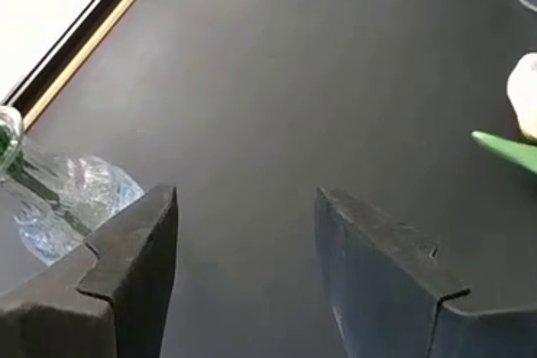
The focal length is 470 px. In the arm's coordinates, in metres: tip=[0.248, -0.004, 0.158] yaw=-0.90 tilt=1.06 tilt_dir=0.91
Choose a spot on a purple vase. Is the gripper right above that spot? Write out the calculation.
Purple vase: at (54, 203)
Going straight down, the gripper lands at: (365, 355)
Error right in the image ~ -0.133 m
Error up in the image ~ 0.069 m
Image right, in the arm's axes = (cos(yaw), sin(yaw)) = (cos(-0.90), sin(-0.90)) = (0.622, -0.783)
Image up, in the arm's axes = (-sin(yaw), cos(yaw)) = (0.783, 0.622)
Move = error right * image right + error up * image up = -0.133 * (0.622, -0.783) + 0.069 * (0.783, 0.622) = (-0.029, 0.147) m
Target = tip + move = (0.248, -0.004) + (-0.029, 0.147) = (0.219, 0.143) m
Distance to move = sqrt((-0.029)**2 + 0.147**2) = 0.150 m
Lined up (within 0.02 m)? 0.150 >= 0.02, so no
